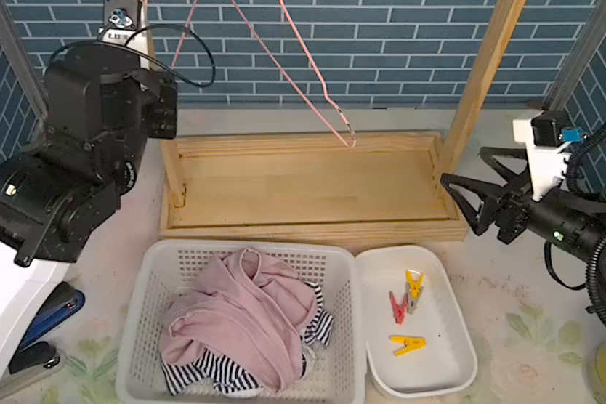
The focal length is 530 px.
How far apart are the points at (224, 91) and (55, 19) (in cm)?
38.3
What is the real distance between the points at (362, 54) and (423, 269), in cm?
47.6
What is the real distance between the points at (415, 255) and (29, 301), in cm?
67.9
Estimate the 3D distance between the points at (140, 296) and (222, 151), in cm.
38.5
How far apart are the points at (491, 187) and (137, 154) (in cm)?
37.3
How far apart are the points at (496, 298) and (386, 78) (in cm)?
52.5
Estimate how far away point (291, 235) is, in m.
0.973
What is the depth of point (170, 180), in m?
0.995
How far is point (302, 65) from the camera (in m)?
1.189
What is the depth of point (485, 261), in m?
0.993
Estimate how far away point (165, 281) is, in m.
0.901
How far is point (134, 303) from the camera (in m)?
0.829
